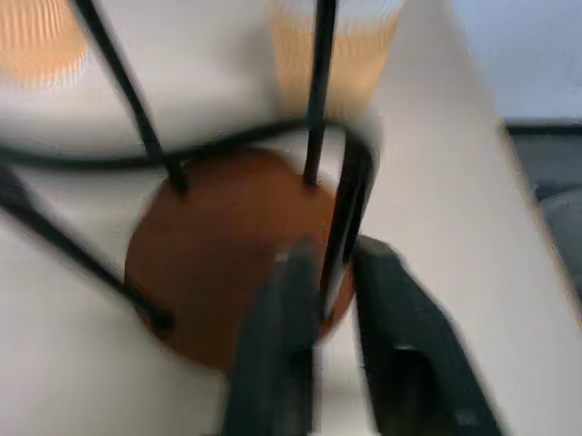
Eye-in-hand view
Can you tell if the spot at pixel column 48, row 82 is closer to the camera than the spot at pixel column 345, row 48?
no
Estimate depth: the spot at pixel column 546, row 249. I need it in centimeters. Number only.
18.8
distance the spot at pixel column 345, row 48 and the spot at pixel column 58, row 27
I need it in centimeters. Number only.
16.7
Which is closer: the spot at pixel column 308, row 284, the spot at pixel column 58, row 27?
spot at pixel column 308, row 284
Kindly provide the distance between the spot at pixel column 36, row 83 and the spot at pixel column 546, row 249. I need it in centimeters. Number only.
31.7
